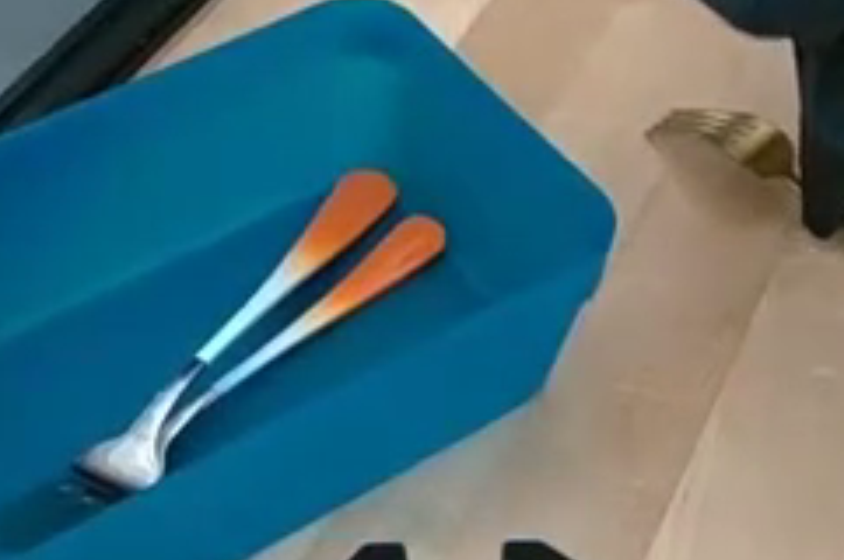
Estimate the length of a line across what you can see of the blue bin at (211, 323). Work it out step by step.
Physical size ~ 13.4 cm
Opposite edges: (126, 85), (336, 505)
Size in the image = sqrt((336 - 126)**2 + (505 - 85)**2) = 470 px
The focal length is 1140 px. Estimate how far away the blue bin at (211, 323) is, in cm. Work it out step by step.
Distance from the camera = focal length * physical size / size in the image = 1140 * 13.4 / 470 = 32.5 cm
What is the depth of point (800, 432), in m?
0.328
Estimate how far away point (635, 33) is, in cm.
43.4
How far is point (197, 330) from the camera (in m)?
0.357
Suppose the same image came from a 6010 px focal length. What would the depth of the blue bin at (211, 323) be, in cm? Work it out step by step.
Distance from the camera = focal length * physical size / size in the image = 6010 * 13.4 / 470 = 171.3 cm
